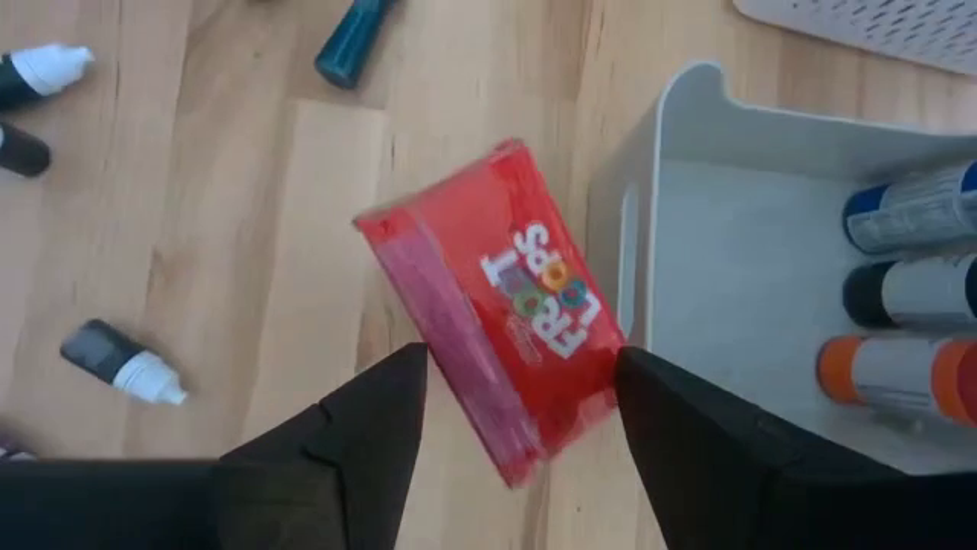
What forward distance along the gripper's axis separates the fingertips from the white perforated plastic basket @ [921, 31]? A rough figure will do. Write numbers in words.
Eighteen centimetres.
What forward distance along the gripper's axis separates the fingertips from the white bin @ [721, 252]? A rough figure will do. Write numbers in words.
Fourteen centimetres.
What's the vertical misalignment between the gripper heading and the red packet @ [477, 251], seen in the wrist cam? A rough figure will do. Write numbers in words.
Up: two centimetres.
